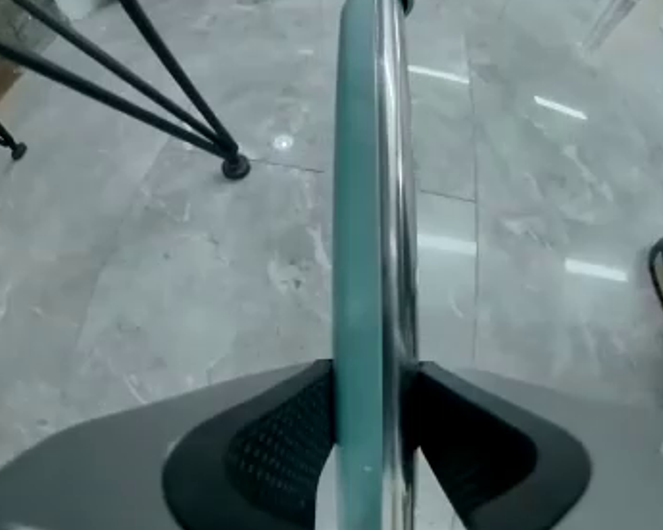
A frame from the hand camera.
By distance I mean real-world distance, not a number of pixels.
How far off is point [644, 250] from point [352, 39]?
approx. 49.9 cm

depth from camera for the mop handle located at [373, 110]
approx. 9.1 cm

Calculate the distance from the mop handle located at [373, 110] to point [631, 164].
approx. 57.8 cm

